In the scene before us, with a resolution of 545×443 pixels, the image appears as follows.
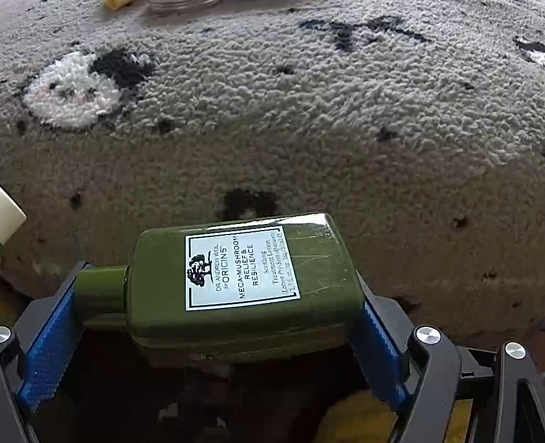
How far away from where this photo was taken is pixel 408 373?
73mm

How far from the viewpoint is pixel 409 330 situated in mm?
85

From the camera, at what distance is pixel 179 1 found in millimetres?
213

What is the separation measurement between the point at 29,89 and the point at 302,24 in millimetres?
191

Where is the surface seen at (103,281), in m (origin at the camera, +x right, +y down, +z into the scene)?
(-0.049, 0.019, 0.091)

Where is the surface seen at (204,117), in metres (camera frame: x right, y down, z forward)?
(-0.033, -0.052, 0.162)

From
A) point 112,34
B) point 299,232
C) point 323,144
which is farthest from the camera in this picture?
point 112,34

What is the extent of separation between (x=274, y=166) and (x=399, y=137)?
62 millimetres

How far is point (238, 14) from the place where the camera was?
208mm

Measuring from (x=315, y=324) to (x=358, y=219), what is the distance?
3.43 inches

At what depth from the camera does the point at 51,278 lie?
253 millimetres

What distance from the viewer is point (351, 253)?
0.178 m

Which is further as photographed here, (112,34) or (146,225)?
(112,34)

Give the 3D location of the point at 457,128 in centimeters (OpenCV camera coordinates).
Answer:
(9.6, -4.3, 15.1)

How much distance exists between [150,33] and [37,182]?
12.3 cm

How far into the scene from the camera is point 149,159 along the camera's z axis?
0.541ft

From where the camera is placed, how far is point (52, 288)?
0.276 metres

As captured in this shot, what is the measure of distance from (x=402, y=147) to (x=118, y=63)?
0.554ft

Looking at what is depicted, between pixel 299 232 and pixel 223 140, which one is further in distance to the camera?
pixel 223 140

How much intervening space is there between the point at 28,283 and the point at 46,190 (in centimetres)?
17.2

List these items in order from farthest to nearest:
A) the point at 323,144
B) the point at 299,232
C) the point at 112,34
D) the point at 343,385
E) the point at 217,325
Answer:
the point at 343,385
the point at 112,34
the point at 323,144
the point at 299,232
the point at 217,325

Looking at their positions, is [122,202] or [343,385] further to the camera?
[343,385]

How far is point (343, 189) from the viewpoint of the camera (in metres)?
0.160
